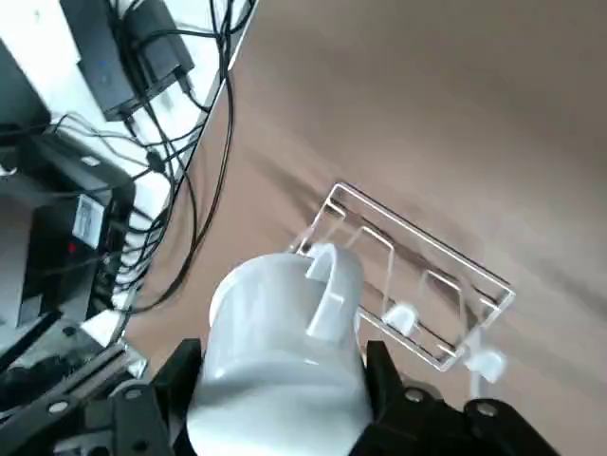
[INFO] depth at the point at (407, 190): 41 cm
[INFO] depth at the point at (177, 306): 59 cm
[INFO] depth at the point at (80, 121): 55 cm
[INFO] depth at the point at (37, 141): 55 cm
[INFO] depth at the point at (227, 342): 13 cm
